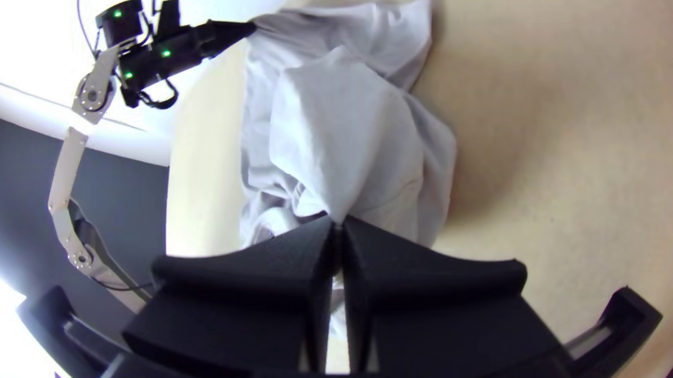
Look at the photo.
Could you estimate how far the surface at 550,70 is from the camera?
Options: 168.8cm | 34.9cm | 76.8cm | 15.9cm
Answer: 15.9cm
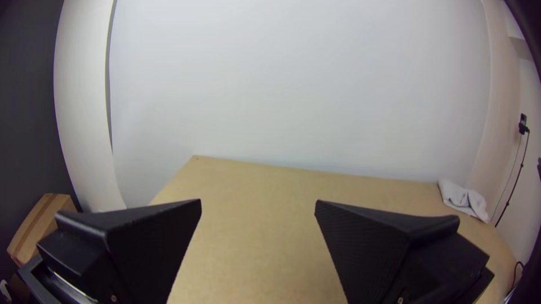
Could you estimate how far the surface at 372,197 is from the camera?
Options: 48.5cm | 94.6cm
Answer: 48.5cm
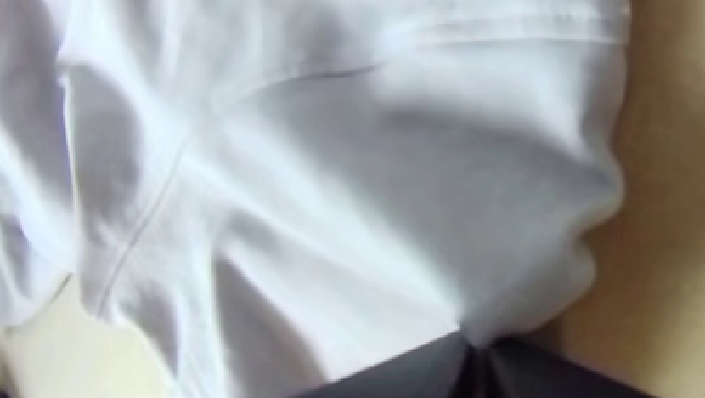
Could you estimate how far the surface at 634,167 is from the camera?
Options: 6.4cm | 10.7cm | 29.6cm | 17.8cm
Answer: 10.7cm
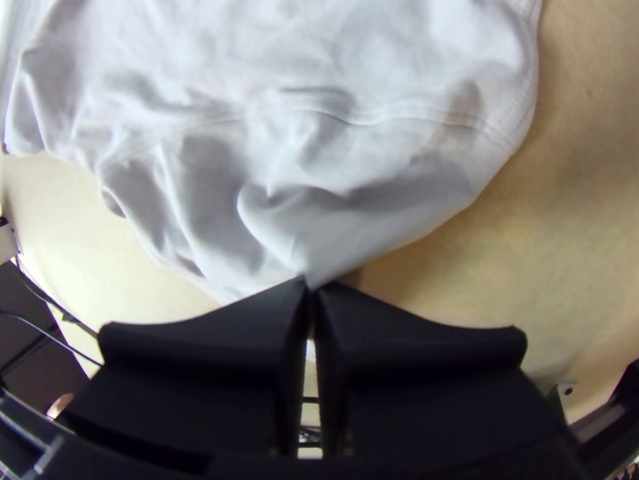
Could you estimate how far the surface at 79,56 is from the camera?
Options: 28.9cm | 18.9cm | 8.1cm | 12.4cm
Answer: 12.4cm
